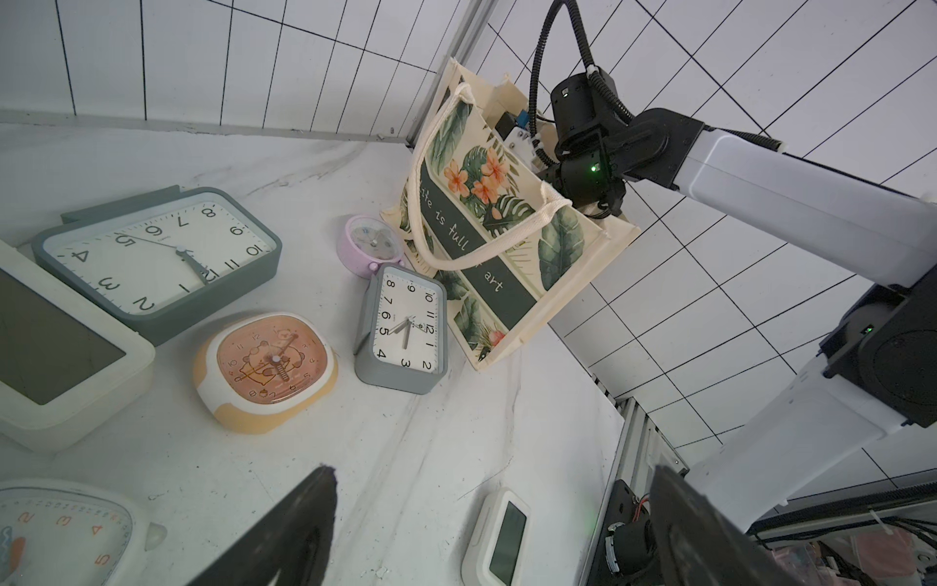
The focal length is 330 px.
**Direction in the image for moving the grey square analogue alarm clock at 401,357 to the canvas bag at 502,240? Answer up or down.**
up

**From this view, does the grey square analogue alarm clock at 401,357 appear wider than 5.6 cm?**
yes

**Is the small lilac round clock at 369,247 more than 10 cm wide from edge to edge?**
no

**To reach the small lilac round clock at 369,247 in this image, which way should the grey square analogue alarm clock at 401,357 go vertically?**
up

